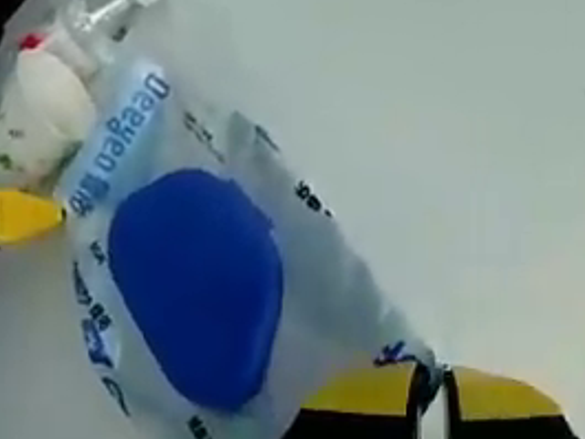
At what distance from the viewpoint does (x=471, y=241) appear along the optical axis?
5.93 inches

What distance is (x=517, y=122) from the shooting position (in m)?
0.157

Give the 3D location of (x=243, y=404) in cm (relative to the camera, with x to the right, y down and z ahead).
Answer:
(-2.1, 6.7, 16.1)

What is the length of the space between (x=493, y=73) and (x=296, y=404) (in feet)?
0.485

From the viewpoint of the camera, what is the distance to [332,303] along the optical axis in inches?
6.11

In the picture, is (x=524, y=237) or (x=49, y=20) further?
(x=49, y=20)

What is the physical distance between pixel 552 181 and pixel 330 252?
0.082 metres

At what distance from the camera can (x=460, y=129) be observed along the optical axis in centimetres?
16.7

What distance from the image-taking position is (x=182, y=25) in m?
0.284

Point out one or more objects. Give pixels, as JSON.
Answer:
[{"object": "clear plastic pouch", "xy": [219, 268]}]

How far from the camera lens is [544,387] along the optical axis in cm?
12.3

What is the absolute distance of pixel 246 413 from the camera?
0.159m

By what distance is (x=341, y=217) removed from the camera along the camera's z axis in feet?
0.582

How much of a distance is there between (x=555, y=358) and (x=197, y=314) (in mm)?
128

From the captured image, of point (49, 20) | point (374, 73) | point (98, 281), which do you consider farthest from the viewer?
point (49, 20)

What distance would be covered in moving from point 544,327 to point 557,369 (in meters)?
0.015

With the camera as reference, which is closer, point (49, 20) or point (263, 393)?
point (263, 393)

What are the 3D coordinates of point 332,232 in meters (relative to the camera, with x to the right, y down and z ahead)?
(0.014, 0.005, 0.164)
